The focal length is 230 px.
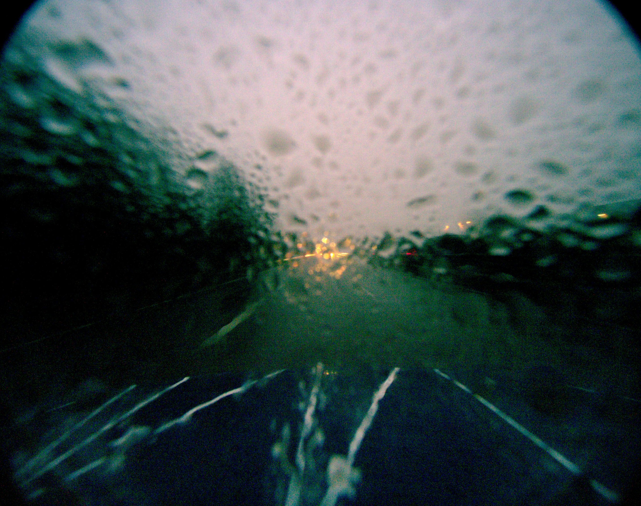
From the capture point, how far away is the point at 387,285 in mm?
10537

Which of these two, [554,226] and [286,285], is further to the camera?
[554,226]

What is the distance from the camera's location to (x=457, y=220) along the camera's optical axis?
3504 centimetres

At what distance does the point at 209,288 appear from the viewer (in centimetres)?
1239

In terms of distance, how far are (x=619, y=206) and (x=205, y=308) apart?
87.7 m

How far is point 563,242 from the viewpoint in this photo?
18940mm

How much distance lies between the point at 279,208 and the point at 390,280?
27.7 m

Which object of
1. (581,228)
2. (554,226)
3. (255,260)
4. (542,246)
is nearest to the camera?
(581,228)

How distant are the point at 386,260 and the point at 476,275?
13.6 meters

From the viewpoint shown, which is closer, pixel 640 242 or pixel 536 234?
pixel 640 242

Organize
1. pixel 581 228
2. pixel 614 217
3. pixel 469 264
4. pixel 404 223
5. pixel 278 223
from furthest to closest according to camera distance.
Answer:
pixel 614 217
pixel 278 223
pixel 581 228
pixel 469 264
pixel 404 223

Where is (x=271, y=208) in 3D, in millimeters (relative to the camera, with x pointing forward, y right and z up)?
(35888, -7963, 7551)

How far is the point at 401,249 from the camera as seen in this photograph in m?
58.5

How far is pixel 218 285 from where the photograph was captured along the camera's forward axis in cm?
1341

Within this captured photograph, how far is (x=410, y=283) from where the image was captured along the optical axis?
11.0 meters

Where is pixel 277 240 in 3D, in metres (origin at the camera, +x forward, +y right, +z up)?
(51.33, -10.16, 3.54)

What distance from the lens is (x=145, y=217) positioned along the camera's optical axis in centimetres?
1402

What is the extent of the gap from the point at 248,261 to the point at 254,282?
20.5 m

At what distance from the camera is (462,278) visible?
1101 centimetres

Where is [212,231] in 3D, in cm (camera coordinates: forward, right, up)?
(2548, -1232, 267)

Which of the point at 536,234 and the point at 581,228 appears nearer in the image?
the point at 581,228

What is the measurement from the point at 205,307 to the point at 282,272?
13.0 metres

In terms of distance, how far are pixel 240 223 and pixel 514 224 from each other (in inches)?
1151
